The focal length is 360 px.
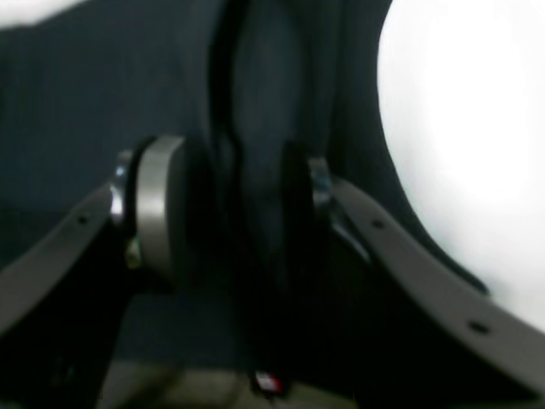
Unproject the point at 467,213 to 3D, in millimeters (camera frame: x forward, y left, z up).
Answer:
(171, -86, -4)

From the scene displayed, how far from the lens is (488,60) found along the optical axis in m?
0.16

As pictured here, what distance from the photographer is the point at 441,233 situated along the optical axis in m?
0.17

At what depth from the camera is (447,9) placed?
166 mm

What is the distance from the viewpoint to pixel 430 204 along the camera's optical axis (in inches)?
6.87

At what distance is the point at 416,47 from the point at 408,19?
0.52 inches

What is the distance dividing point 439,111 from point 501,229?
0.192 ft

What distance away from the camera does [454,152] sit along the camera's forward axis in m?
0.17

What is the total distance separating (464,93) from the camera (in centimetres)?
16.8

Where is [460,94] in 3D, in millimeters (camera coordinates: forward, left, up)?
(168, -82, 49)

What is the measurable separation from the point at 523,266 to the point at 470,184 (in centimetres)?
4.1

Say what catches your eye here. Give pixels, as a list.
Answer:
- T-shirt [71, 124]

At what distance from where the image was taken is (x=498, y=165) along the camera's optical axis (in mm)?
167

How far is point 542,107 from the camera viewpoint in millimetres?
161

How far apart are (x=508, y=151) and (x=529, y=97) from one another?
0.076 feet
